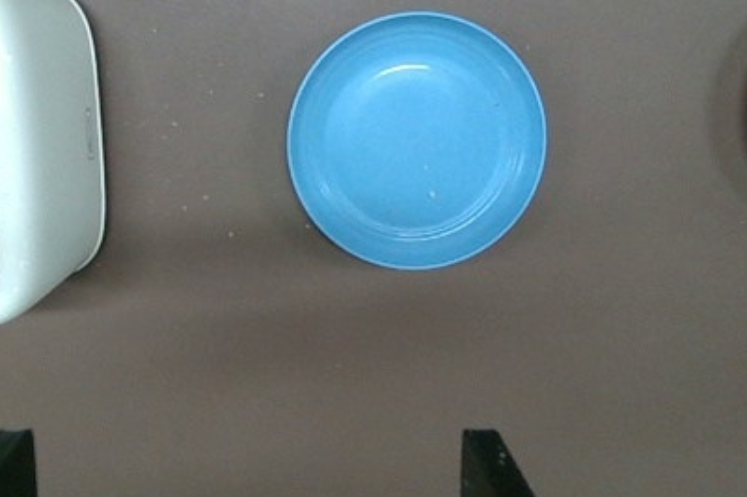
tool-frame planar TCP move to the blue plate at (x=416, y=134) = 10.3 cm to the right, 5.6 cm up
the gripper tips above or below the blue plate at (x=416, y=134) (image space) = below
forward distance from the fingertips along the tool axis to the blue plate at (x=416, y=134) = 40.8 cm
